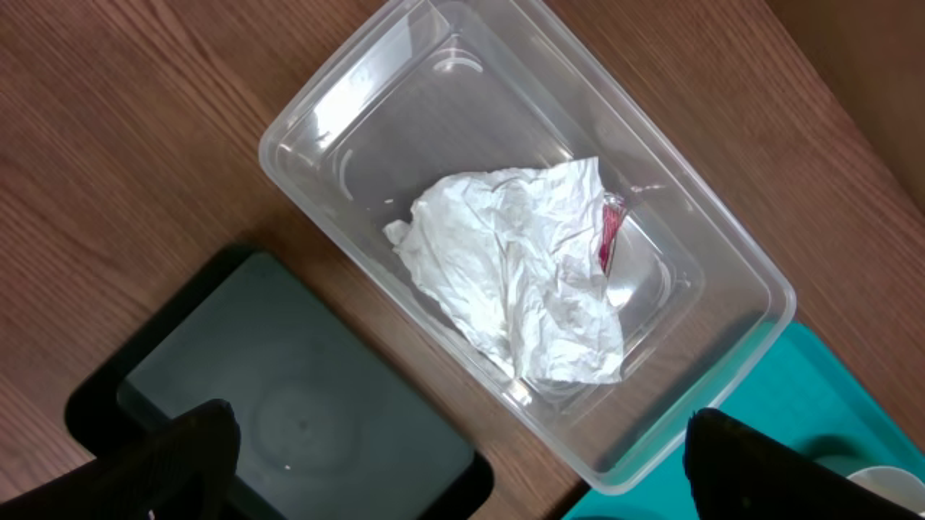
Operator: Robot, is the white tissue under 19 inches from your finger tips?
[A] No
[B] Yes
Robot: B
